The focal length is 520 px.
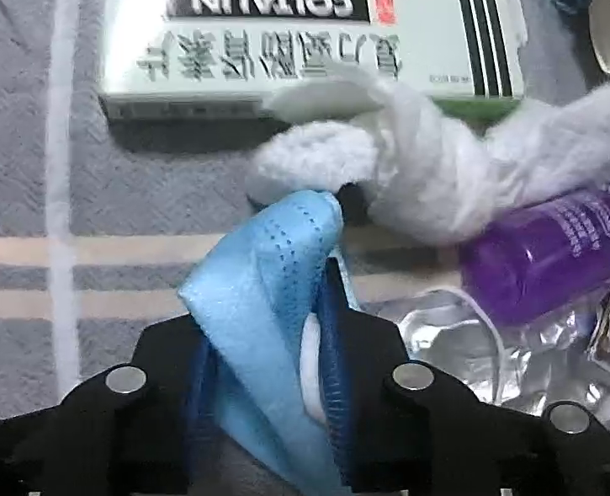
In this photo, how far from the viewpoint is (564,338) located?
6.25 inches

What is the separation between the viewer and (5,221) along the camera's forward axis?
128 mm

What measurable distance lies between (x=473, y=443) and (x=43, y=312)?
114mm

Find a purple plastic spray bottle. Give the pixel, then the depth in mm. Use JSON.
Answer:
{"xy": [575, 246], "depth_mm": 135}

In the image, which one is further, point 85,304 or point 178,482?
point 85,304

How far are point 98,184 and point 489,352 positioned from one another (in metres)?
0.126

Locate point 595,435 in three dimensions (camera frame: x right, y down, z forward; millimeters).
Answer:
(46, 32, 71)

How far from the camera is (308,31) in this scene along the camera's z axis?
5.09 inches

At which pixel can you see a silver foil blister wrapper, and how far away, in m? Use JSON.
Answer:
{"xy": [533, 355], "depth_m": 0.155}

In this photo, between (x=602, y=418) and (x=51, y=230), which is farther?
(x=602, y=418)

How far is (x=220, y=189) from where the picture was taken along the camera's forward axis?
143mm

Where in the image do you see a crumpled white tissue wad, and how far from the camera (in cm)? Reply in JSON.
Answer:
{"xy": [432, 162], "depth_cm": 12.4}

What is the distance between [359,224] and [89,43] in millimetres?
96

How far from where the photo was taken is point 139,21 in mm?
118

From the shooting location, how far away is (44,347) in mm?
131

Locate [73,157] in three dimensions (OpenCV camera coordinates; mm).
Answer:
(-64, -23, 133)

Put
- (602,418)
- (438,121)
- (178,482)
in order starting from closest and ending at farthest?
(178,482), (438,121), (602,418)

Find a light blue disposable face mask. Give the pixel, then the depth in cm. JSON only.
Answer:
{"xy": [273, 313], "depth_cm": 10.2}

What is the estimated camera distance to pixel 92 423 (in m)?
0.072

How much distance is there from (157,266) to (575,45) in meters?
0.173

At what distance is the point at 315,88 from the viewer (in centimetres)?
12.4
